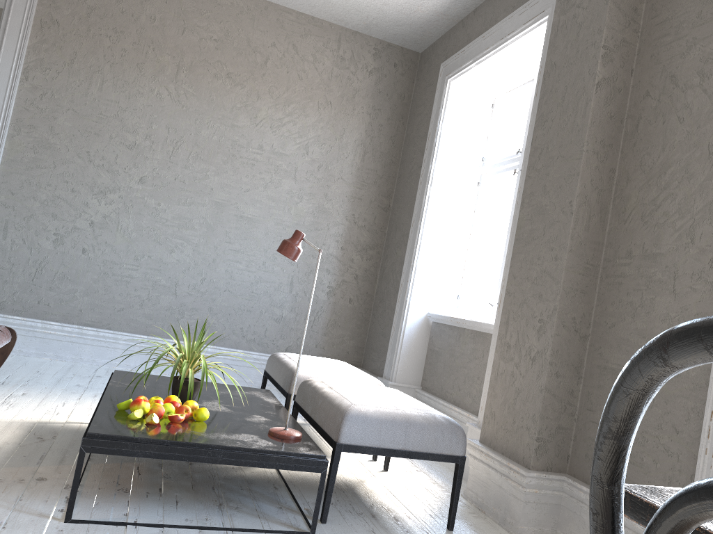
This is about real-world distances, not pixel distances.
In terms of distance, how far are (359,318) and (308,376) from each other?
2.25 metres

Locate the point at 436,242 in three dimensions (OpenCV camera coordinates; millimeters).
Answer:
(426, -198, 4951)

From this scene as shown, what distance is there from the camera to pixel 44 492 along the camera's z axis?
2218 millimetres

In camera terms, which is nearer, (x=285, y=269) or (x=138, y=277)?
(x=138, y=277)

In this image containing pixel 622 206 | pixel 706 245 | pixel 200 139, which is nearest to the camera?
pixel 706 245

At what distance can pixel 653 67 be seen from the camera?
9.13 feet

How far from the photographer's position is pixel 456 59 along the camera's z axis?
4900mm

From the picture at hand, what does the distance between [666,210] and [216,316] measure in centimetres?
377

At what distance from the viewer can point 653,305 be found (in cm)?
250

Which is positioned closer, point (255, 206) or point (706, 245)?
point (706, 245)

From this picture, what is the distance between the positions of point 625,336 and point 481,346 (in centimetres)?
159

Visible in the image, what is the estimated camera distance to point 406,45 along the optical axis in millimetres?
5735

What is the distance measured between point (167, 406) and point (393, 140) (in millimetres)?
3878

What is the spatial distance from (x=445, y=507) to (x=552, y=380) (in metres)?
0.80

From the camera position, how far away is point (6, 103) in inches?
184

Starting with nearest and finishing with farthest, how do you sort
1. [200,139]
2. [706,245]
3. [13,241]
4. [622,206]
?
[706,245] → [622,206] → [13,241] → [200,139]

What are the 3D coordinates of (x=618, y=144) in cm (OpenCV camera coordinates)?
(110, -57, 288)

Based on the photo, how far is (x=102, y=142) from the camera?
491 centimetres

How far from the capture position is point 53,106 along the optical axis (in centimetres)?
480

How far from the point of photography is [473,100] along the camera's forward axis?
5.06 meters

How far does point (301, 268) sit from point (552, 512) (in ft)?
10.7

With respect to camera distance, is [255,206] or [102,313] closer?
[102,313]

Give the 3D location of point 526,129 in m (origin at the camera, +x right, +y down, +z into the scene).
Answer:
(1.04, -0.99, 4.45)
